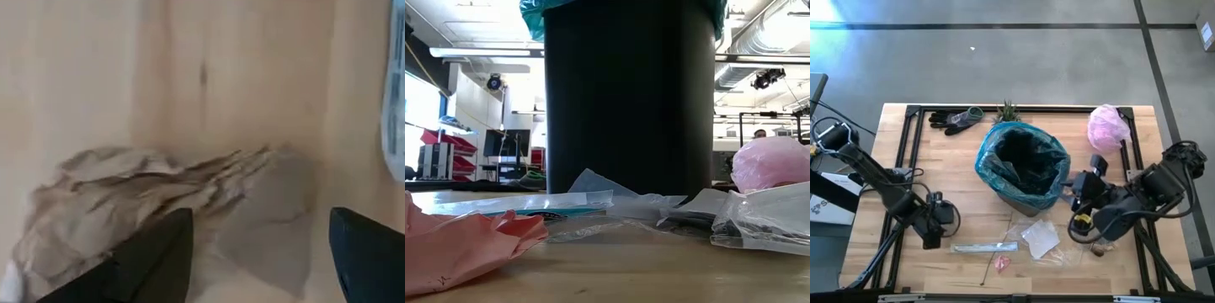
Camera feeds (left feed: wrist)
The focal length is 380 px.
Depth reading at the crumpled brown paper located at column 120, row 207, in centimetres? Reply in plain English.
The crumpled brown paper located at column 120, row 207 has a depth from the camera of 15.2 cm.

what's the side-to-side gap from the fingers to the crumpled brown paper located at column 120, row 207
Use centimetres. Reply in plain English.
The lateral offset of the crumpled brown paper located at column 120, row 207 from the gripper fingertips is 5.3 cm to the left.

